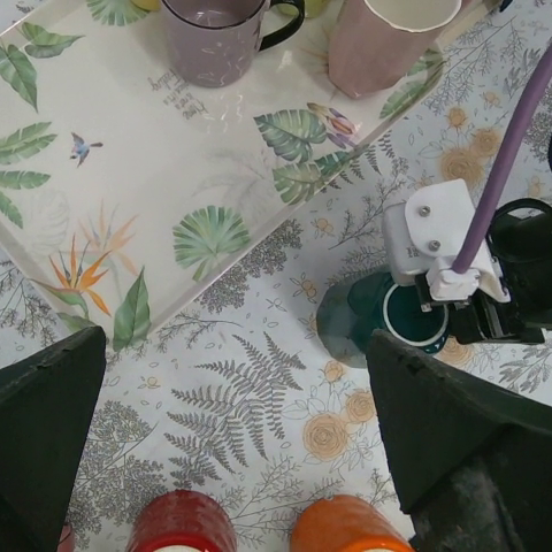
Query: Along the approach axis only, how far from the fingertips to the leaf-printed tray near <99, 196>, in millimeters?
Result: 240 mm
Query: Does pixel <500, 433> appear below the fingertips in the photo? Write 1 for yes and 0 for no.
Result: 1
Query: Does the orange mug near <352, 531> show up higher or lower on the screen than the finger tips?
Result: lower
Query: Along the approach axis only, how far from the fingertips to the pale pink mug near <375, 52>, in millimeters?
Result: 294 mm
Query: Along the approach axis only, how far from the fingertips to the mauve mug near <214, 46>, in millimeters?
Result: 298 mm
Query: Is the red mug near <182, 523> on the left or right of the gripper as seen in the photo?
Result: left
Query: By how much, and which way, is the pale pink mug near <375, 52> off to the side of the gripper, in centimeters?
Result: right 11.1 cm
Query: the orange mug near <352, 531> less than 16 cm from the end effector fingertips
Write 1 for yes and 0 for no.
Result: 0
